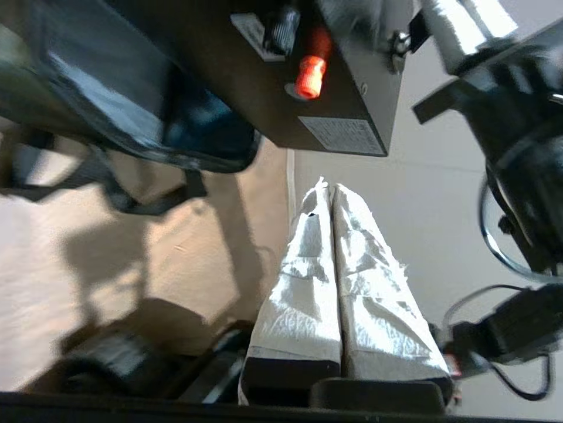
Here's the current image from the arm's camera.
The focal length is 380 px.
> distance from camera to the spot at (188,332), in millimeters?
Looks like 651 mm.
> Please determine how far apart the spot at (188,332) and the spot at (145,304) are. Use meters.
approx 0.128 m
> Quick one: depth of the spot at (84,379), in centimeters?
Estimated at 44.7 cm.
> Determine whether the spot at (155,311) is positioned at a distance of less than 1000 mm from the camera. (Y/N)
Y.
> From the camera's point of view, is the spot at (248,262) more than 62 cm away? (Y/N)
Y.
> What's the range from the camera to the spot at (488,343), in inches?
Around 22.8 in.
